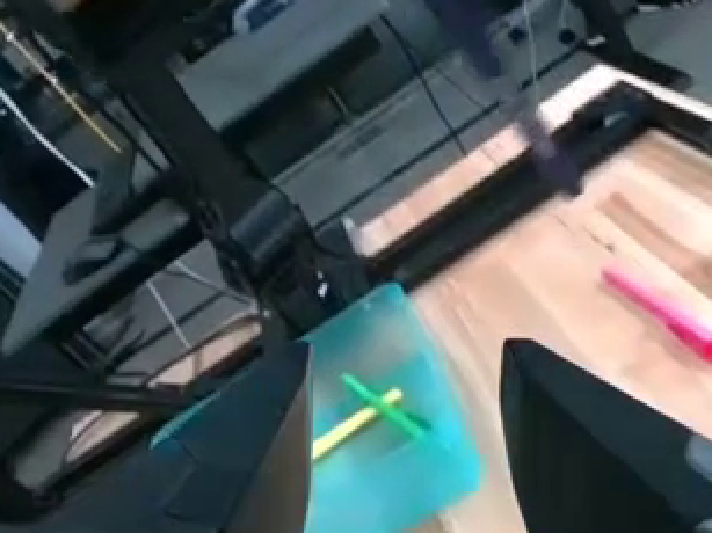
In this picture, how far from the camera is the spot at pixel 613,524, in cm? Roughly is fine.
The spot at pixel 613,524 sits about 7 cm away.

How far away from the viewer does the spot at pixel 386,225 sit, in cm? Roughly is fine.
Roughly 85 cm.

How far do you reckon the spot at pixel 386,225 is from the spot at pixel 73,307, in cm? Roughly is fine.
55 cm

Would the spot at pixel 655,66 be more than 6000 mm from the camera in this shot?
No.

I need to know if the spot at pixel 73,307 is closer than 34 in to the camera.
No.

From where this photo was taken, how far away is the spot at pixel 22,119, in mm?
Looks like 3573 mm.

